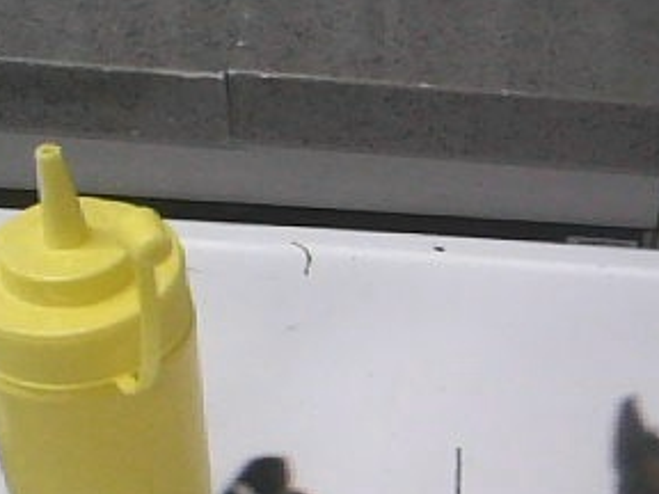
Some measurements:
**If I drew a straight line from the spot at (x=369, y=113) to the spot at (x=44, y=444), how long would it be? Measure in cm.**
27.1

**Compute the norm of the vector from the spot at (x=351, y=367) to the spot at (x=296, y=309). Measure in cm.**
4.7

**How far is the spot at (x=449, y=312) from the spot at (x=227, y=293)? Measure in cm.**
10.9

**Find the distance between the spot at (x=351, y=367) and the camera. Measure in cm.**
52.2

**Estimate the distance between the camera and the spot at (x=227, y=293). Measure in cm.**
56.1

